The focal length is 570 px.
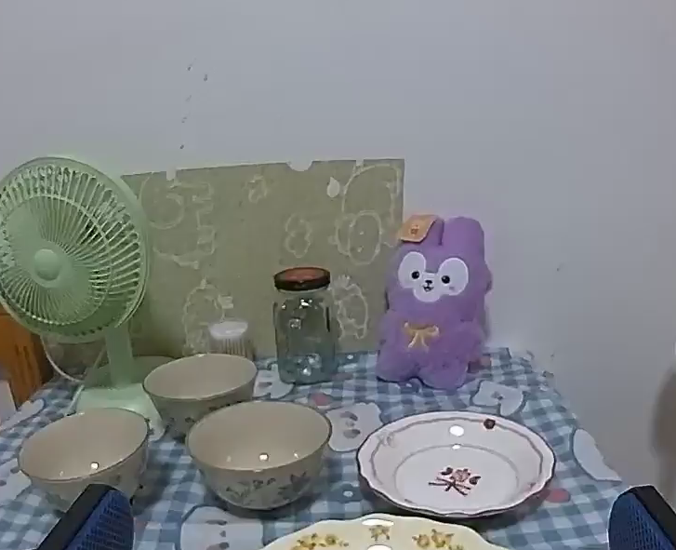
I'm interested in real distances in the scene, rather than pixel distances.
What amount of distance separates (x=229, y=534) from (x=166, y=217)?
19.01 inches

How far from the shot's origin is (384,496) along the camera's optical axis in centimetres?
43.7

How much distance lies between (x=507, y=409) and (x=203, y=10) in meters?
0.651

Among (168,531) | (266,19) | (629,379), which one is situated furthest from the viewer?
(629,379)

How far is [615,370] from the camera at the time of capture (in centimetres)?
83.7

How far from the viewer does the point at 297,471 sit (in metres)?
0.434

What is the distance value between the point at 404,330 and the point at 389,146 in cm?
25.1

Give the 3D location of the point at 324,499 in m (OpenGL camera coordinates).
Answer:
(-0.013, -0.201, -0.488)

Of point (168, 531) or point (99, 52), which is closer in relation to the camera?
point (168, 531)

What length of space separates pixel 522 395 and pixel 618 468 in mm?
417

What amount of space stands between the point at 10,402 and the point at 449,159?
0.801 m

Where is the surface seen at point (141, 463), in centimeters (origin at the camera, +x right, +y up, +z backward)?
(-17.0, -15.8, -45.1)

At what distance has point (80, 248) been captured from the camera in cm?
56.6

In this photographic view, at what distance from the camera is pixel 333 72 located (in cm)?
74.1

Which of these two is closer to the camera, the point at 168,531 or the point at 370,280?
the point at 168,531

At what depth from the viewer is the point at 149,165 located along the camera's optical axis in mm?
769

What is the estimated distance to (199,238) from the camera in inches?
31.27

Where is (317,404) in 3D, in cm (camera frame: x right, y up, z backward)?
(-2.5, -15.4, -67.5)

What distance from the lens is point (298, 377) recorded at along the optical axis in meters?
0.738

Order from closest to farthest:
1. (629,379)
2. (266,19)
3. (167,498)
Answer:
(167,498) → (266,19) → (629,379)

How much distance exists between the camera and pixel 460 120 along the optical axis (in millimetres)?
754

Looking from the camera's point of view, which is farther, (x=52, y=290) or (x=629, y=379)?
(x=629, y=379)

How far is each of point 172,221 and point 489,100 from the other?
18.55 inches
